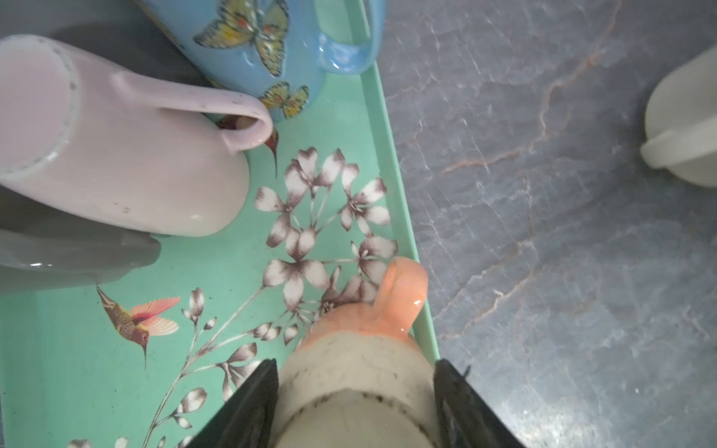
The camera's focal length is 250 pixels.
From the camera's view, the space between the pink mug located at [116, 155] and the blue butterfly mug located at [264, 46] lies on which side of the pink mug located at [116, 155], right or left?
Right.
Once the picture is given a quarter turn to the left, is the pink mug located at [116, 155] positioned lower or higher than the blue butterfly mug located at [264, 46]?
Lower.
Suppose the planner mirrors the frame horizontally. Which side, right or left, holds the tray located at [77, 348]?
Right.
